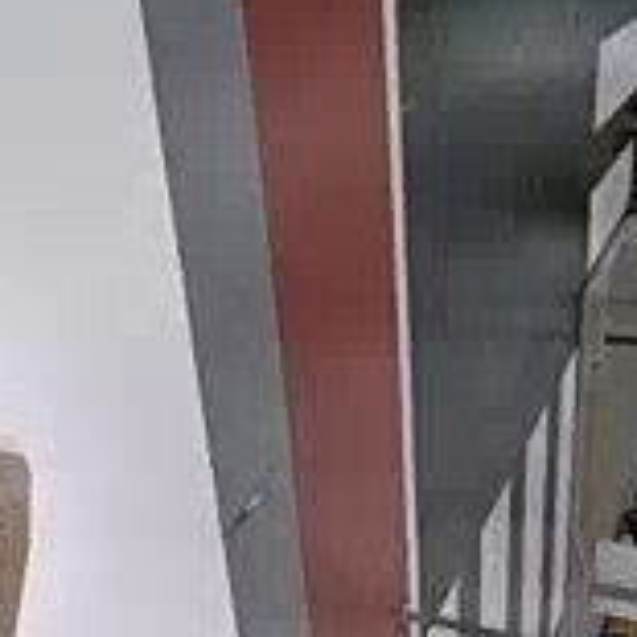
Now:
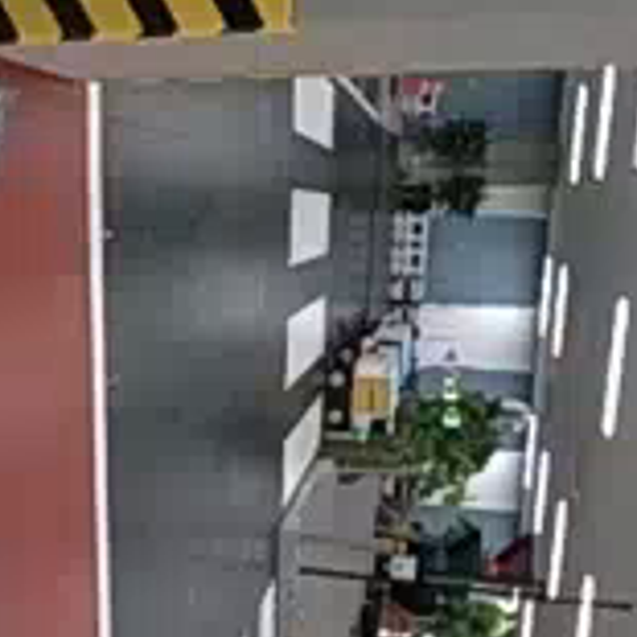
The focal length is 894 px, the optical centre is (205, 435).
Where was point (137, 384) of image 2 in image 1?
[434, 113]
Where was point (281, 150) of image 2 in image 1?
out of view
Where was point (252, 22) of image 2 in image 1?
out of view
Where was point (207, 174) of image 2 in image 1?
out of view
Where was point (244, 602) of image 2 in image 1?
[545, 371]
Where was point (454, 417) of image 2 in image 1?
out of view
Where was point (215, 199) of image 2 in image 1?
out of view
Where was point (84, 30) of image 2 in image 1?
out of view
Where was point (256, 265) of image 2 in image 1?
out of view
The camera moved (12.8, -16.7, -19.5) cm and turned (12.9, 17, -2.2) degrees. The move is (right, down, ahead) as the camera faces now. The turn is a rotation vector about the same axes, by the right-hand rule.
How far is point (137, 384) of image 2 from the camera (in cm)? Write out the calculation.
Same point in image 1: (434, 113)
Lens distortion: small
With the camera's turn undone = (434, 113) rotated by (-12.9, -17, 2.2) degrees = (166, 337)
Parallax in y = 337 - 384 = -47 px
Pixels from centre = 337 - 435 = -98 px
Depth = (focal length × move down - pixels from centre × move ahead) / parallax = (894 × (-16.7) - (-98) × (-19.5)) / (-47) = (-14929.8 - 1911) / (-47) = -16840.8 / (-47) = 358.3 cm
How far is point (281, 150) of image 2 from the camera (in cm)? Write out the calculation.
Same point in image 1: out of view, so can't triangulate
Depth by eye ≈ 602.7 cm
